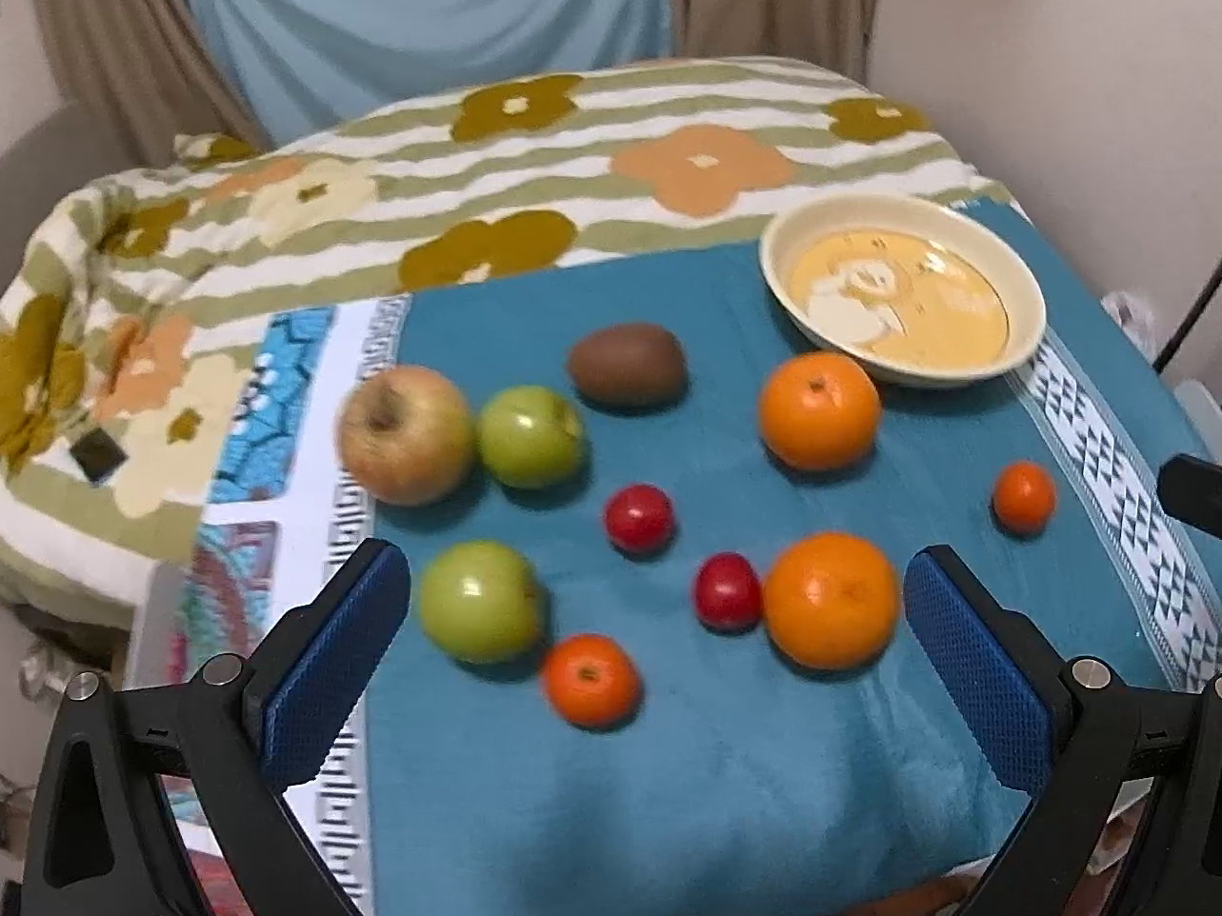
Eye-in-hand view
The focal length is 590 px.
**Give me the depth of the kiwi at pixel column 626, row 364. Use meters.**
0.315 m

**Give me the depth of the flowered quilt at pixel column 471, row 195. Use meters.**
0.877 m

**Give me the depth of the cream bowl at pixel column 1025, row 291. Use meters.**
0.352 m

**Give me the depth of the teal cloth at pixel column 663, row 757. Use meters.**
0.205 m

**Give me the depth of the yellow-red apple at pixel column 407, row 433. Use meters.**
0.256 m

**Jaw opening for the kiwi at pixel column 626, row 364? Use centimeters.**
6.5 cm

